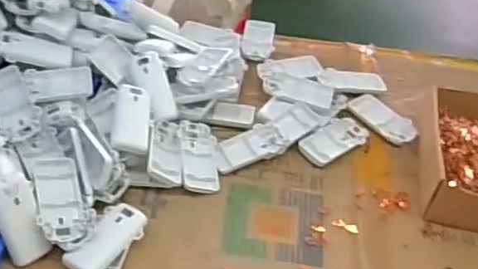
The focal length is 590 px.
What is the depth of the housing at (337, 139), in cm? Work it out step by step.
Endpoints: (303, 157), (360, 125)
Actual span ≈ 8.6 cm
Span in pixels = √((360 − 303)² + (157 − 125)²) = 65 px
Distance from the camera = focal length × actual span / span in pixels = 590 × 8.6 / 65 = 78.1 cm
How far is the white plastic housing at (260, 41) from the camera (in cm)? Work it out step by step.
Endpoints: (258, 20), (258, 62)
Actual span ≈ 6.6 cm
Span in pixels = 62 − 20 = 42 px
Distance from the camera = focal length × actual span / span in pixels = 590 × 6.6 / 42 = 92.7 cm
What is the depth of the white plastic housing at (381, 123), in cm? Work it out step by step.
Endpoints: (351, 99), (413, 141)
Actual span ≈ 10.3 cm
Span in pixels = √((413 − 351)² + (141 − 99)²) = 75 px
Distance from the camera = focal length × actual span / span in pixels = 590 × 10.3 / 75 = 81.0 cm
